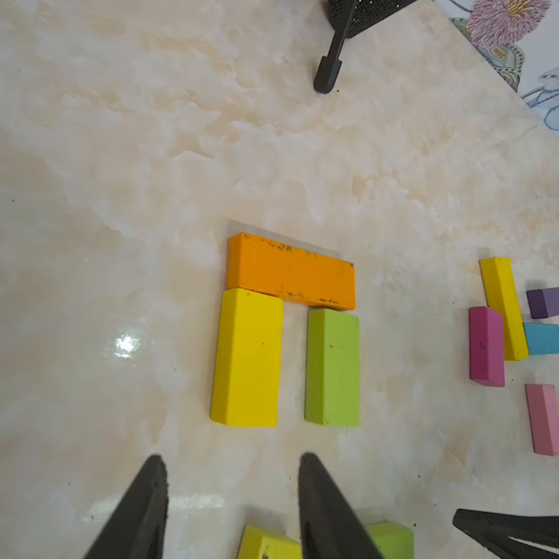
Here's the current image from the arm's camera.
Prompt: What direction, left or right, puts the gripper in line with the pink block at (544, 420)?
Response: right

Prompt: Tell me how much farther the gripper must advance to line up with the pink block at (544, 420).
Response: 18.4 cm

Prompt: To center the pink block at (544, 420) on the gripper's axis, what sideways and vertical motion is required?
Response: right by 29.4 cm; down by 18.4 cm

